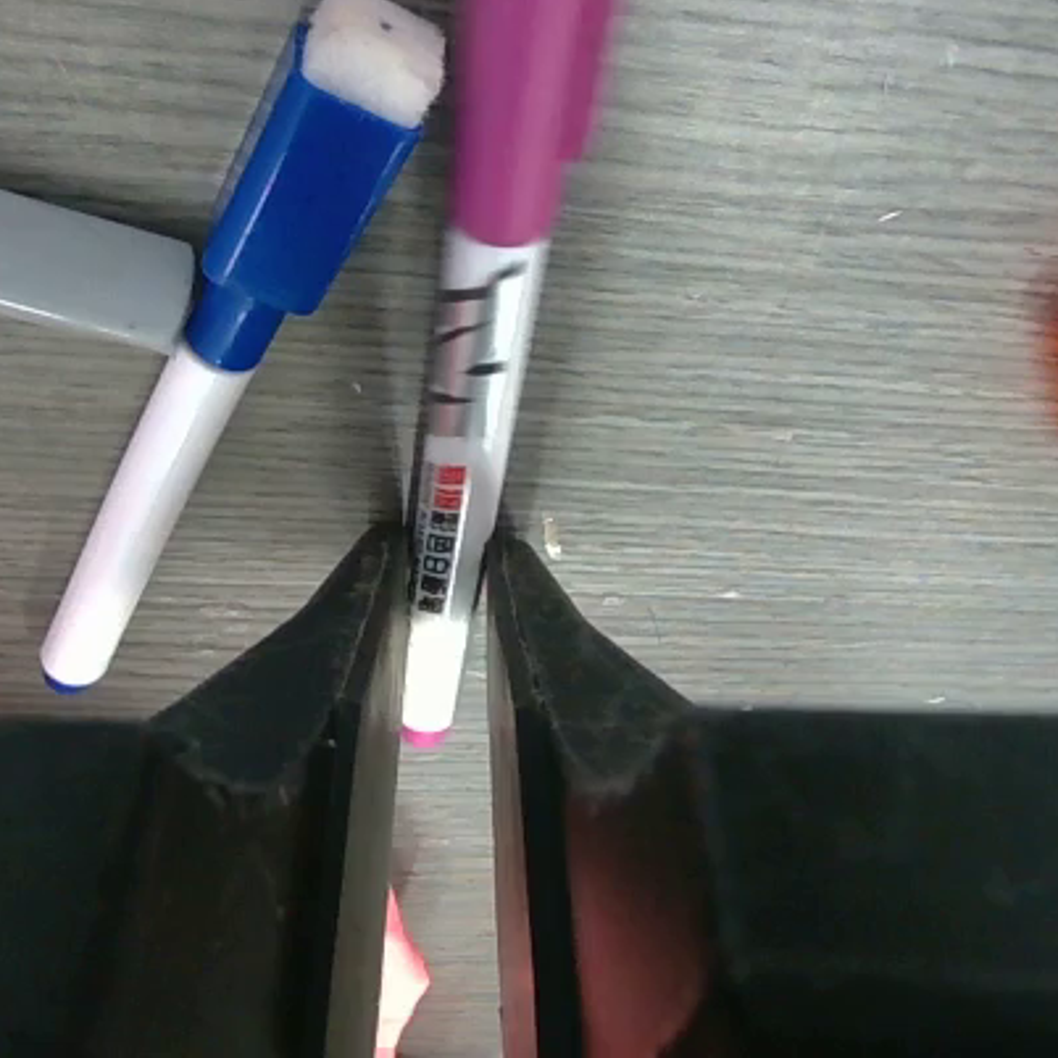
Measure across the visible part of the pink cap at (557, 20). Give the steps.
Physical span ≈ 1.3 cm
Opposite edges: (463, 11), (610, 25)
Apparent span = √((610 - 463)² + (25 - 11)²) = 148 px
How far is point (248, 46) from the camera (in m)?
0.10
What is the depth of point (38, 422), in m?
0.13
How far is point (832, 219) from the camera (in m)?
0.12
